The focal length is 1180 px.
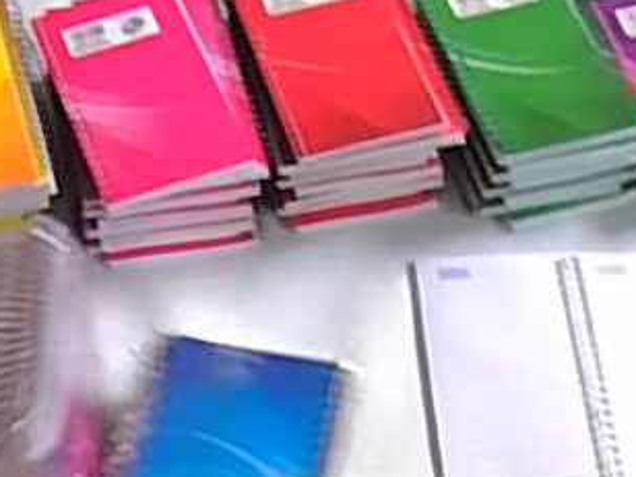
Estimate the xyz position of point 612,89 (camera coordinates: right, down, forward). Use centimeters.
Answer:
(15.9, -8.0, 67.0)

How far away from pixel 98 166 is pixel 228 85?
87 mm

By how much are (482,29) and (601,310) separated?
6.73 inches

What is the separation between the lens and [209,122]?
2.010 ft

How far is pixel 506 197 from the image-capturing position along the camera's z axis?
0.656 m

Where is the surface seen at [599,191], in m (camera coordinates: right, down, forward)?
(0.155, -0.026, 0.679)

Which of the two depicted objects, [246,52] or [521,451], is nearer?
[521,451]

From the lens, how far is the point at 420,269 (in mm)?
641

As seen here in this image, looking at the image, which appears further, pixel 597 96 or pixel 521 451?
pixel 597 96

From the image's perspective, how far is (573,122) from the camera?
64.9 cm

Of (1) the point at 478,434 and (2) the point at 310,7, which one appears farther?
(2) the point at 310,7

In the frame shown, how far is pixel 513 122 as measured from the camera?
0.650 metres

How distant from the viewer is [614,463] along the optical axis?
0.589m

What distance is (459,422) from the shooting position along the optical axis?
59.7 cm

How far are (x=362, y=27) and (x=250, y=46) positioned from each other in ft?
0.204

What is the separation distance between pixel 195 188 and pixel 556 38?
0.756 feet

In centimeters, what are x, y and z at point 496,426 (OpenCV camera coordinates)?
(8.8, 9.4, 59.7)

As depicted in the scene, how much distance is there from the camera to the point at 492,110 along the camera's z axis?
0.654m

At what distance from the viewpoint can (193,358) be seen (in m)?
0.540

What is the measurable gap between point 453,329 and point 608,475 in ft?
0.345

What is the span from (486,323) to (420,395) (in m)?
0.055
